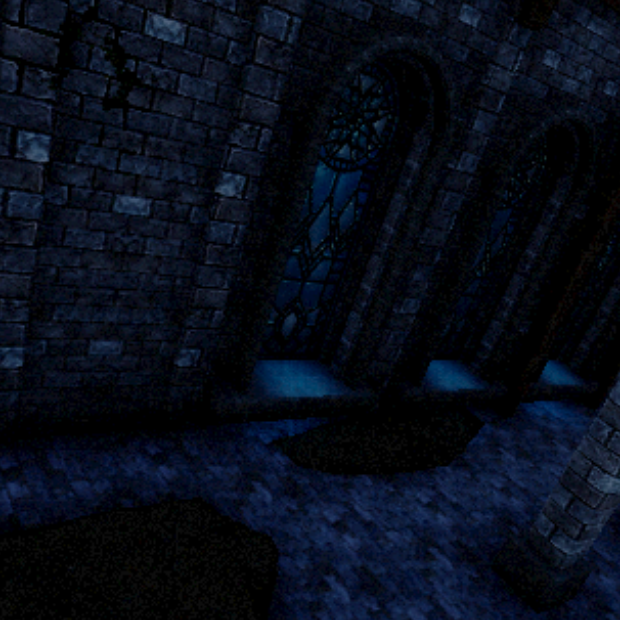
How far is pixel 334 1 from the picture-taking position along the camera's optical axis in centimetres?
653

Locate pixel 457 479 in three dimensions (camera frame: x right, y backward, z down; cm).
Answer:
(202, -862, 234)

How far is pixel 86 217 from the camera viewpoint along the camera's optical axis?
20.1 feet

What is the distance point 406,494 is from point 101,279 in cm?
436

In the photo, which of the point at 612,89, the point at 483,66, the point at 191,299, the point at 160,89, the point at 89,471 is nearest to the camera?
the point at 160,89

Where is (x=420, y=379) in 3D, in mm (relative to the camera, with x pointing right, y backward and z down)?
(1629, -9474, 1054)

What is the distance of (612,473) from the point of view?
19.9 feet

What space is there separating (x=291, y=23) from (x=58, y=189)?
8.37ft

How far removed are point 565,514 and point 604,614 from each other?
1522 mm

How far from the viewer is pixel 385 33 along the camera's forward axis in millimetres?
6825

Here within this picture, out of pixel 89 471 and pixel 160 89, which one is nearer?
pixel 160 89

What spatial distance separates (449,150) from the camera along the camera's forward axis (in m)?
8.14

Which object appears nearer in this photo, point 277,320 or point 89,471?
point 89,471

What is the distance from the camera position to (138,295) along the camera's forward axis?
22.1ft

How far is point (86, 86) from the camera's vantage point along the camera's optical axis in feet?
18.6

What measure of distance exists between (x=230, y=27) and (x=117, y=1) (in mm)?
985

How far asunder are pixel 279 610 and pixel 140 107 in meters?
4.55

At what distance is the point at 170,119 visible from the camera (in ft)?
20.2

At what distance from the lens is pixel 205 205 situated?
6.71 metres

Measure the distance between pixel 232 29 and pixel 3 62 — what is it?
6.31 ft

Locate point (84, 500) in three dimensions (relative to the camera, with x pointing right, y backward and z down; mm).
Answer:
(-2143, -6134, 1838)

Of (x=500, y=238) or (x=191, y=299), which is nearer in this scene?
(x=191, y=299)

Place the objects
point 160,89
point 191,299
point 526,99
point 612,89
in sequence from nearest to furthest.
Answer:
point 160,89 → point 191,299 → point 526,99 → point 612,89
